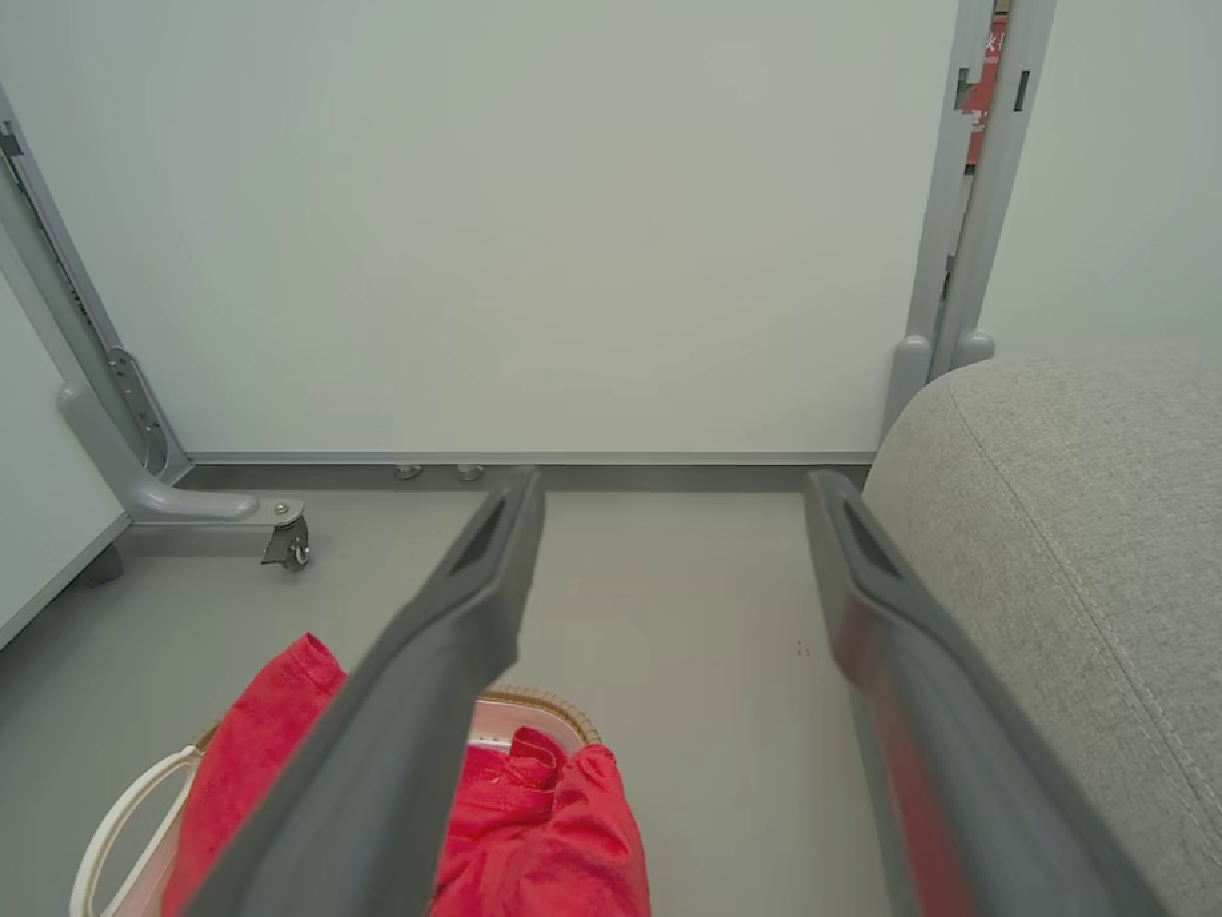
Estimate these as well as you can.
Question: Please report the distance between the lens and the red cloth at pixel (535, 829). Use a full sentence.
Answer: Along the camera's viewing axis, the red cloth at pixel (535, 829) is 35.1 cm out.

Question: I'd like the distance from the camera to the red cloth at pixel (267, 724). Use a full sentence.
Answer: The range from the camera to the red cloth at pixel (267, 724) is 44.7 cm.

